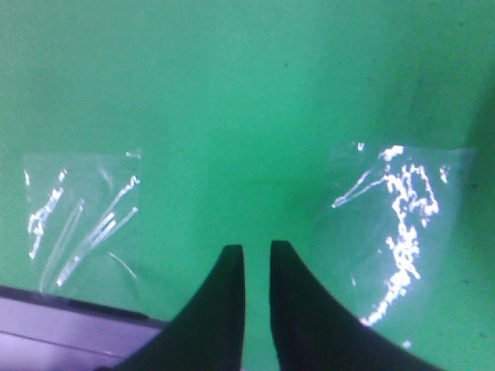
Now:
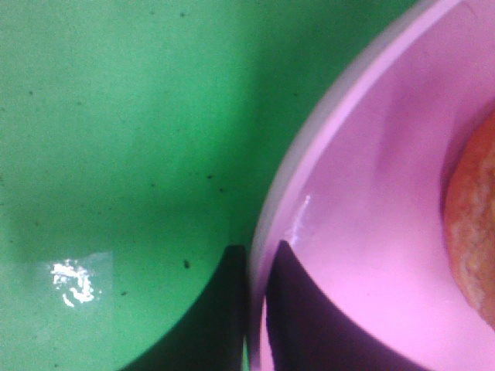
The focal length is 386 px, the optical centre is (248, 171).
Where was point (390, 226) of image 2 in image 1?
out of view
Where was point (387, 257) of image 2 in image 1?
out of view
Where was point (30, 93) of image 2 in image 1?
[462, 24]
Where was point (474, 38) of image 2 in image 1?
out of view
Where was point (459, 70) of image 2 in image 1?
out of view
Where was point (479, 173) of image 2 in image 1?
out of view
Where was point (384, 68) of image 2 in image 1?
out of view
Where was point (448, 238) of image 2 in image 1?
out of view
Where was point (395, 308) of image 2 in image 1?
out of view
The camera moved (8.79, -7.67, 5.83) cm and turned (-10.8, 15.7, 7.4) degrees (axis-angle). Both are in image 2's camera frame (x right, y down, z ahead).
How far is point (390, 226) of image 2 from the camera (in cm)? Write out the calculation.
Same point in image 1: out of view, so can't triangulate
Depth by eye ≈ 12.5 cm
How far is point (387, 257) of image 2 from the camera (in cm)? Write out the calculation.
Same point in image 1: out of view, so can't triangulate
Depth by eye ≈ 12.9 cm
